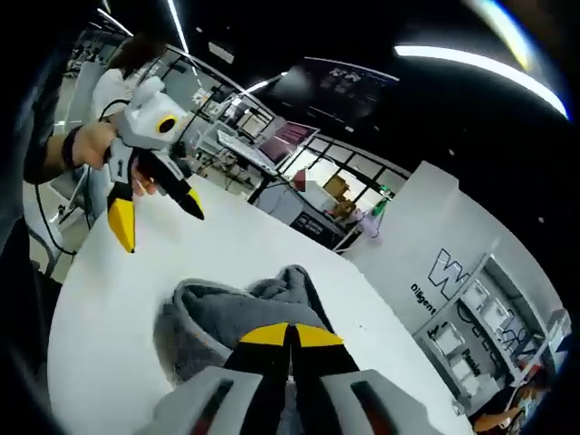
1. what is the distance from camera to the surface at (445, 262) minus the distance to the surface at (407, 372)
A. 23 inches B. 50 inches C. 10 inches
B.
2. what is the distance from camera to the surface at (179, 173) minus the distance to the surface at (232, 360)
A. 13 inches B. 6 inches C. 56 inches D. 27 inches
B.
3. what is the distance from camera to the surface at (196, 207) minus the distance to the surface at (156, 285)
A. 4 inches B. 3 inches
A.
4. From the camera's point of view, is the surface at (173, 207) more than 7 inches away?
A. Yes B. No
A.
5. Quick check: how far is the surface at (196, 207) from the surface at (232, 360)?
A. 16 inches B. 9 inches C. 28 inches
B.
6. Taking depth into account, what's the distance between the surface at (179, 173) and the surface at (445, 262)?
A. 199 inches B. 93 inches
B.
